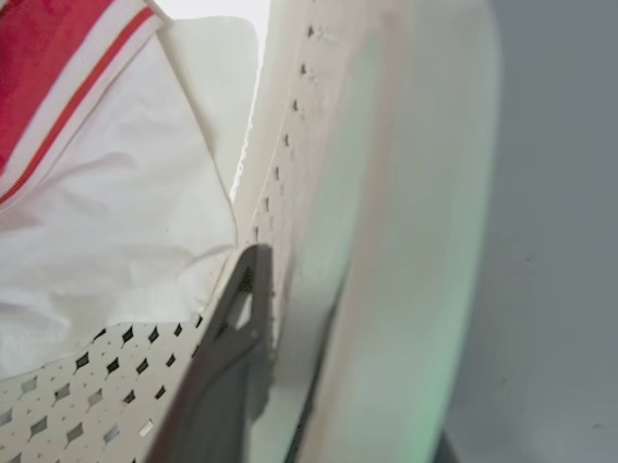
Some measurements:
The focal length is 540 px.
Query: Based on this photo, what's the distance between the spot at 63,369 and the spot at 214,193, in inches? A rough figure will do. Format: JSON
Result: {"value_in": 4}
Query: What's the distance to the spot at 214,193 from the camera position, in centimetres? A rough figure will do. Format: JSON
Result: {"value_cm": 21}
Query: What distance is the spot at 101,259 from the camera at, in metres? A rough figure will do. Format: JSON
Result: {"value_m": 0.21}
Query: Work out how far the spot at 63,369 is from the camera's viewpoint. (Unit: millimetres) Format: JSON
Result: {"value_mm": 204}
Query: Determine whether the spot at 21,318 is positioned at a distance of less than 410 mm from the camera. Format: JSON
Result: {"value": true}
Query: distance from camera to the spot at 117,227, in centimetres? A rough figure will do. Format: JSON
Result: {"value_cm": 21}
